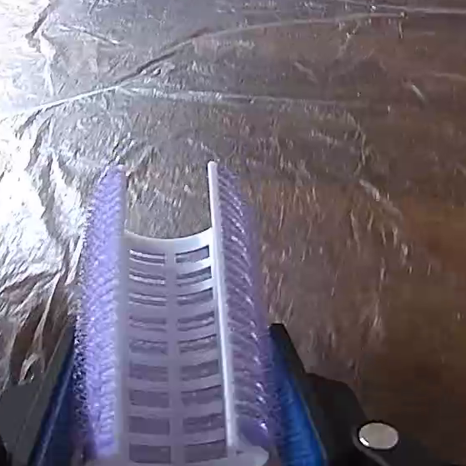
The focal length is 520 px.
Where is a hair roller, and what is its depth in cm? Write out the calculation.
Position in the image: (172, 326)
Opposite edges: (75, 328), (266, 320)
Span in pixels = sqrt((266 - 75)^2 + (328 - 320)^2) = 191 px
Physical span ≈ 4.0 cm
Distance from the camera = focal length * physical span / span in pixels = 520 * 4.0 / 191 = 10.9 cm
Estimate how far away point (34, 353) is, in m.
0.183
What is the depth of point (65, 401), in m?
0.093
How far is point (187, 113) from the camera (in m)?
0.229
